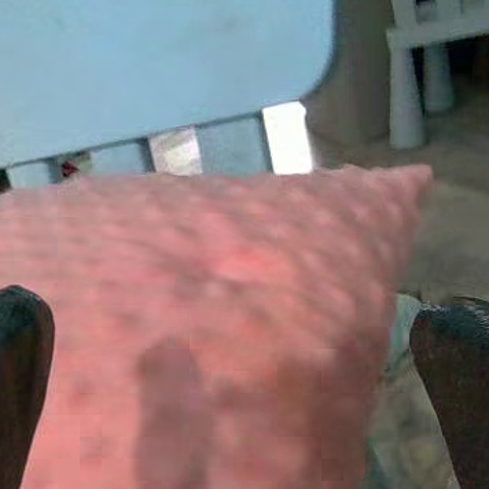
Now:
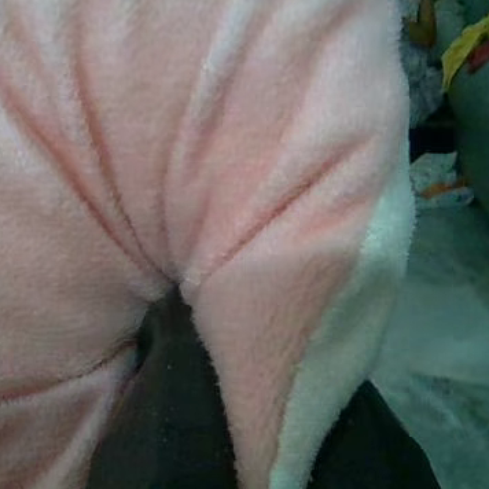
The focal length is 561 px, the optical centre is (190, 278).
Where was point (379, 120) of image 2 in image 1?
moved
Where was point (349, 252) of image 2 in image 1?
moved
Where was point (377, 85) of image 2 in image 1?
moved
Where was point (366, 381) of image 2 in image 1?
on the gripper
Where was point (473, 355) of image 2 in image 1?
out of view
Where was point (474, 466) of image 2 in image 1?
out of view
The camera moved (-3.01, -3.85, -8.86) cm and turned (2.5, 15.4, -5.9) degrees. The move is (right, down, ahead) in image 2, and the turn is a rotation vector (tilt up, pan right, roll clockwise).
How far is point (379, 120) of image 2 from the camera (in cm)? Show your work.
Same point in image 1: it moved, so can't triangulate
Estimated depth ≈ 7.7 cm
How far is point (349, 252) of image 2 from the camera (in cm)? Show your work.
Same point in image 1: it moved, so can't triangulate
Estimated depth ≈ 6.5 cm
